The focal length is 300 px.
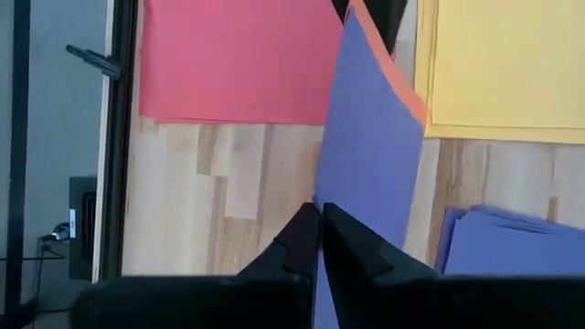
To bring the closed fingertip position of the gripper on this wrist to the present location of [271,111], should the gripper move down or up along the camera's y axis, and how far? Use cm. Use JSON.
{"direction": "up", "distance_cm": 9.1}

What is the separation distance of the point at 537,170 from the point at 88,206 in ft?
2.639

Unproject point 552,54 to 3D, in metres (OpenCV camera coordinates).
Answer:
(0.301, -0.133, 0.343)

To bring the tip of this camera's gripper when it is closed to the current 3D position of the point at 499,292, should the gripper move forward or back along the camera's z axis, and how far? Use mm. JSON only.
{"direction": "back", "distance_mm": 75}

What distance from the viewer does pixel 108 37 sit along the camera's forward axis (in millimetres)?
385

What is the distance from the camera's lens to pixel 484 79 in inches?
13.82

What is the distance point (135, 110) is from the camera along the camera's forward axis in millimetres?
398

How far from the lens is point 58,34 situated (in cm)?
122.7

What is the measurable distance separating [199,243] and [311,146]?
0.653 feet

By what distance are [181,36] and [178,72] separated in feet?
0.157

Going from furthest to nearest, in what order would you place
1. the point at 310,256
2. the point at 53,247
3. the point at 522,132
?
1. the point at 53,247
2. the point at 522,132
3. the point at 310,256

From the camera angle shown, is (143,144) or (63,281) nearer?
(143,144)

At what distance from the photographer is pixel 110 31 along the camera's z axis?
0.383m

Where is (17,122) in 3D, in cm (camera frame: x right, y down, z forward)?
(-119.0, -19.7, 125.8)

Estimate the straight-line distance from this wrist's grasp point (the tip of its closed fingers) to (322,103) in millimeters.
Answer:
285

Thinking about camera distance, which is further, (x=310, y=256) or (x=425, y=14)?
(x=425, y=14)

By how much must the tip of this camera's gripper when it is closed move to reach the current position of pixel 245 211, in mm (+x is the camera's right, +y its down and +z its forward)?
(-76, 39, 283)

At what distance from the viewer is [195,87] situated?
38.9cm

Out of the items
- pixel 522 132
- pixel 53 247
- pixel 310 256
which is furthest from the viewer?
pixel 53 247

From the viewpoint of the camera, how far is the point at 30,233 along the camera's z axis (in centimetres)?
126.8

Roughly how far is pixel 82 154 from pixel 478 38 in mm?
1417

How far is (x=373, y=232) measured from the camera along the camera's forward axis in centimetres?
7.9

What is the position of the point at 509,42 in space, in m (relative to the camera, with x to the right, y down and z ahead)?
(0.254, -0.148, 0.346)

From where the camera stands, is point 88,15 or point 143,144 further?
point 88,15

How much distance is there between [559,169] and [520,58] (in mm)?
141

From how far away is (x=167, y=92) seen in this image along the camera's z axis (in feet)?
1.289

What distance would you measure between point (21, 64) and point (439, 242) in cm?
169.1
